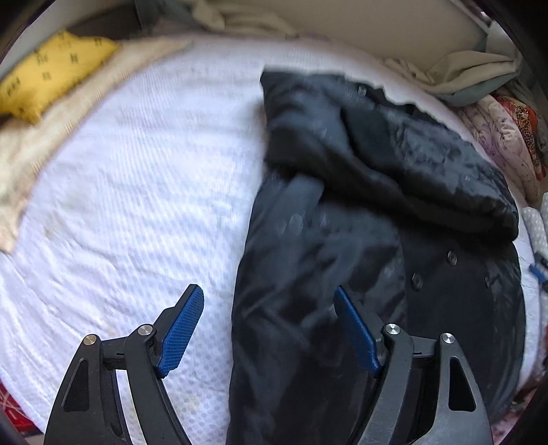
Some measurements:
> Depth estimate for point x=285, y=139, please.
17.9 cm
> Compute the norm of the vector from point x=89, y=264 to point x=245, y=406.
16.9 cm
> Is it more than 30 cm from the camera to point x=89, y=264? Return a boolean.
False
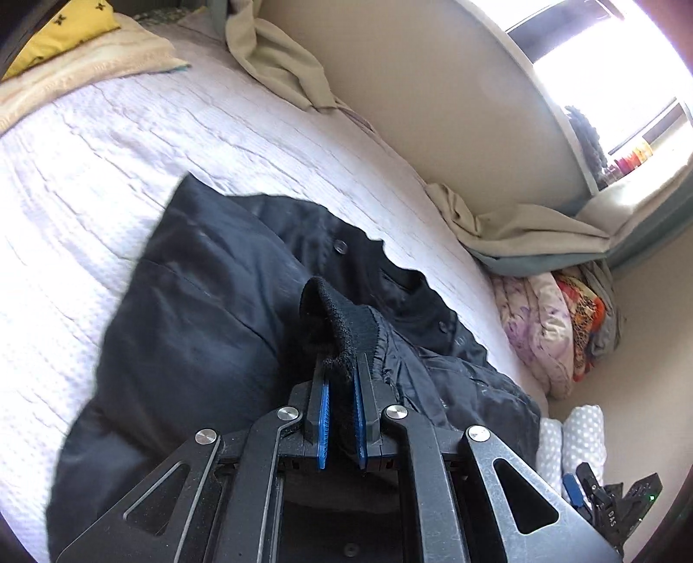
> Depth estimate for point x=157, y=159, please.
22.4 cm
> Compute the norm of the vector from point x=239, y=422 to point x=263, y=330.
5.9 cm
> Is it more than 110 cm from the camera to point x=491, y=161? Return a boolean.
False
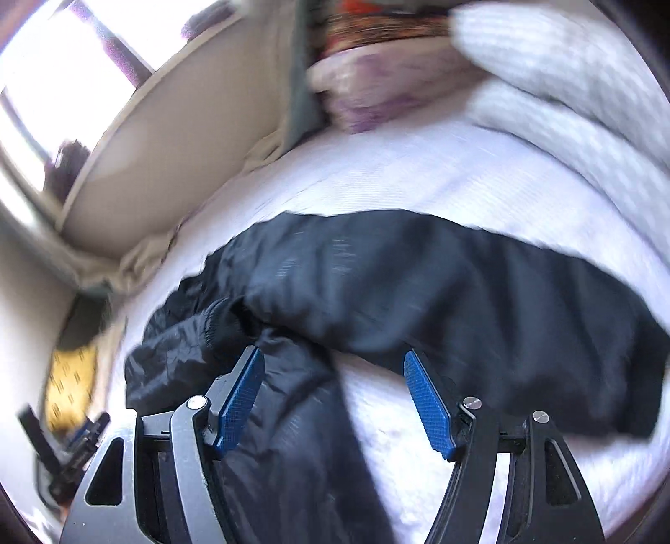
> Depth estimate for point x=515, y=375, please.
13.0 cm
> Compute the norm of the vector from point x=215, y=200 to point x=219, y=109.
35.0 cm
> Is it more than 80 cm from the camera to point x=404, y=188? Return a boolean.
False
